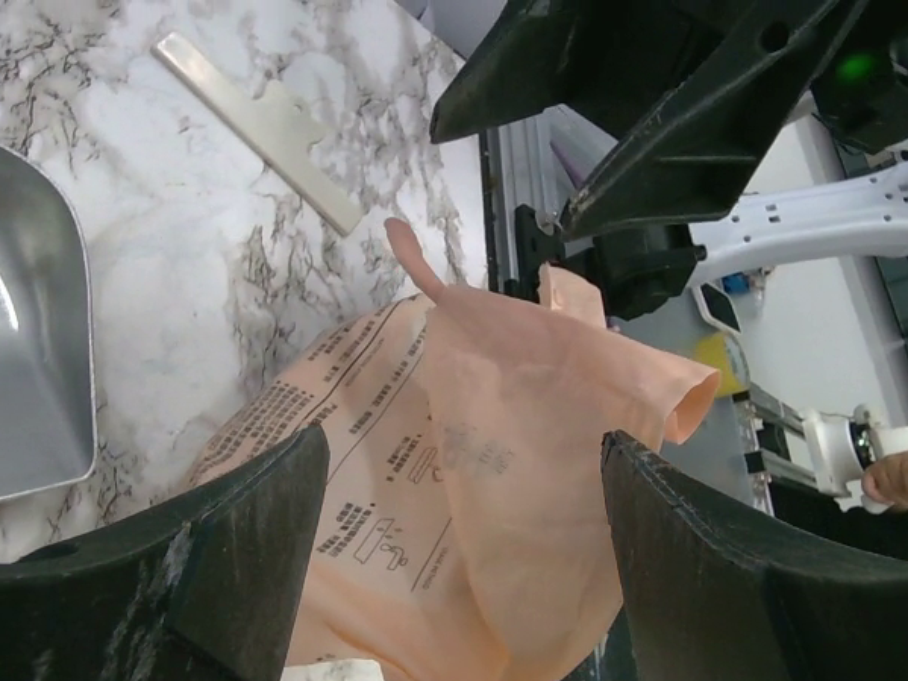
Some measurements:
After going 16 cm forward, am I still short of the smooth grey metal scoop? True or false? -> false
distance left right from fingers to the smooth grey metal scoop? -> left by 18.3 cm
